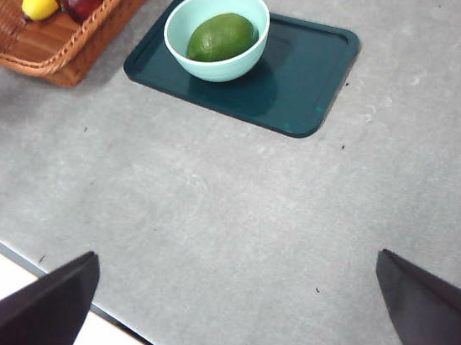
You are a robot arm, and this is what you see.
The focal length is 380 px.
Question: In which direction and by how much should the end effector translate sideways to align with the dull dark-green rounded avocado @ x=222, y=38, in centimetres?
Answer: Left by 1.7cm

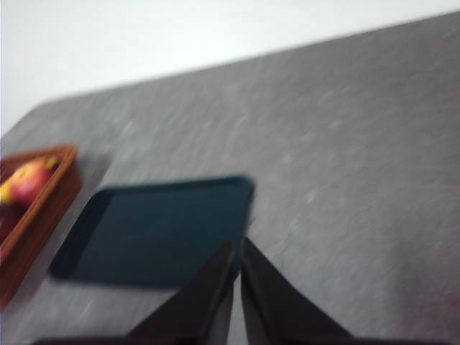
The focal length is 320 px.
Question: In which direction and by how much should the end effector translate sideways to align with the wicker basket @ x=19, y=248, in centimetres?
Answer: Left by 28.9cm

